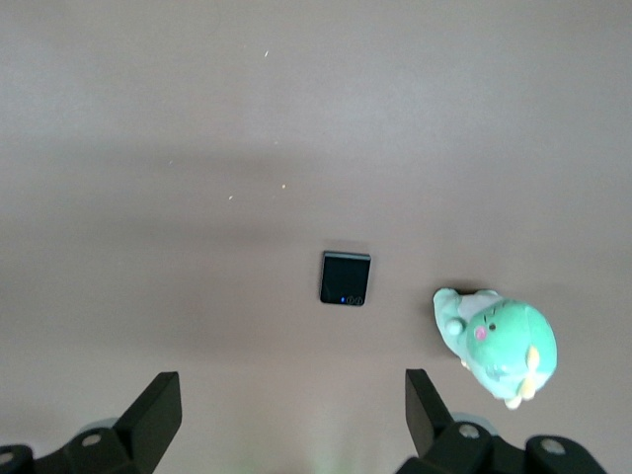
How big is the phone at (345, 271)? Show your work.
Real size: about 8.4 cm
Endpoints: (342, 304), (347, 253)
Size in the image = sqrt((347 - 342)^2 + (304 - 253)^2) = 51 px
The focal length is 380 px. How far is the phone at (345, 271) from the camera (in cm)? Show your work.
Depth = focal length * real size / size in the image = 380 * 8.4 / 51 = 62.6 cm
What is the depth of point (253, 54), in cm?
51.5
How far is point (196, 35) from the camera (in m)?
0.508
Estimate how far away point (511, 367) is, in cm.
44.4
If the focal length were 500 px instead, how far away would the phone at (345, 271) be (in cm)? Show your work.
Depth = focal length * real size / size in the image = 500 * 8.4 / 51 = 82.4 cm
